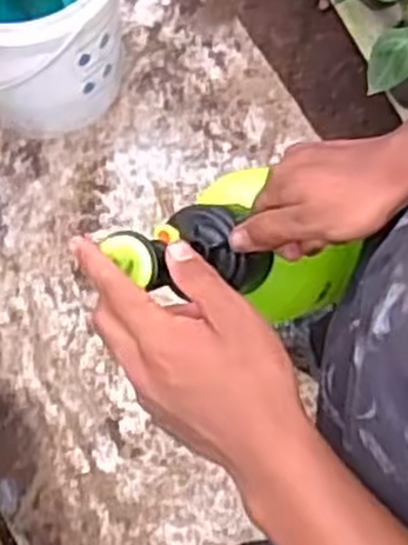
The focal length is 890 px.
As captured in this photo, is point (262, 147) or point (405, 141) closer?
point (405, 141)

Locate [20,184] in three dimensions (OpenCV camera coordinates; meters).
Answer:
(-0.326, -0.157, 1.583)

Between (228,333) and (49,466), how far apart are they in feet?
3.334

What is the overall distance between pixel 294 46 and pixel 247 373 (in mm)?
1318

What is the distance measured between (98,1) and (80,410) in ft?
2.083

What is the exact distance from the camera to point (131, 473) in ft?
4.667

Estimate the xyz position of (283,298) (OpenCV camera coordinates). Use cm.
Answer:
(6.3, 2.0, 71.1)

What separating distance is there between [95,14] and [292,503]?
1027mm

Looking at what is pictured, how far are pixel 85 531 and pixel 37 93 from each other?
69.3 centimetres

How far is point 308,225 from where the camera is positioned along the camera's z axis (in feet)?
1.914

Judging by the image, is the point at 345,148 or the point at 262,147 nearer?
the point at 345,148

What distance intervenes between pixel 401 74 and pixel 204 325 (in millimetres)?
806

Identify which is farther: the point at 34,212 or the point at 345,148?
the point at 34,212

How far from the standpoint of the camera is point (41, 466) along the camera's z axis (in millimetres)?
1434

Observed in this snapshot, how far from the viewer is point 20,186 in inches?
62.27

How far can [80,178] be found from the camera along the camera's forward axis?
1.591 meters

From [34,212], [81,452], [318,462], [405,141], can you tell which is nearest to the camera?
[318,462]

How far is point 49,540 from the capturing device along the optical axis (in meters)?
1.403

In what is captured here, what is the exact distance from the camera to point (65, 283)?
151.9cm

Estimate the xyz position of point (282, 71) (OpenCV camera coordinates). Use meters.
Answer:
(0.150, -0.382, 1.673)

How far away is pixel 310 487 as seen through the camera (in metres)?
0.453

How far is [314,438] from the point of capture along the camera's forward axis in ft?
1.530

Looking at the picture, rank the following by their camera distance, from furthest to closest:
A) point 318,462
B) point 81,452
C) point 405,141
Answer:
point 81,452 > point 405,141 > point 318,462
